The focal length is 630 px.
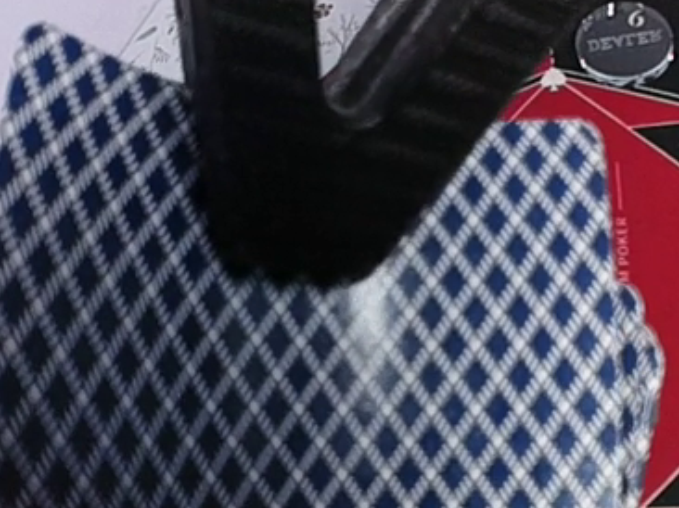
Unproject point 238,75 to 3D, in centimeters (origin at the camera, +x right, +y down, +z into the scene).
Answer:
(-0.8, -1.4, 4.7)

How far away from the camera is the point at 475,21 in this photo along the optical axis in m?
0.049

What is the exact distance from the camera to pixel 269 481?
5.4cm

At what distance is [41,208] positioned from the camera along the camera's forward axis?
55mm

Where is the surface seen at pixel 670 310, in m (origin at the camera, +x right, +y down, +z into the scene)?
(0.162, 0.029, 0.281)

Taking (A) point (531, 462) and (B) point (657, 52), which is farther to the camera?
(B) point (657, 52)

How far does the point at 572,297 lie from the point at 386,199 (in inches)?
0.71

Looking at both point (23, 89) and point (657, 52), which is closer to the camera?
point (23, 89)

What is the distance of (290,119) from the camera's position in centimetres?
5.0

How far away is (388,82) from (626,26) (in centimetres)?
35.4

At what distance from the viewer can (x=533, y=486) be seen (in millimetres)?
47

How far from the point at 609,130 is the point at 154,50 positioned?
43.2cm

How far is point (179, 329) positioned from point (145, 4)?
2.105 ft

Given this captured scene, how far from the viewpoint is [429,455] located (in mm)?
49

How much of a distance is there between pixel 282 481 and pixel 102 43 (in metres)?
0.631

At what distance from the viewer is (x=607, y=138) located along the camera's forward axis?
0.328 metres

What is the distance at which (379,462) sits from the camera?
0.165 ft

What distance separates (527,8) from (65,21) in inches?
23.98

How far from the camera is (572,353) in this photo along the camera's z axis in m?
0.050

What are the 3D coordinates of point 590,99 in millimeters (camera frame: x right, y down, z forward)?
(146, -90, 341)

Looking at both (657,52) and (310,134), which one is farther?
(657,52)
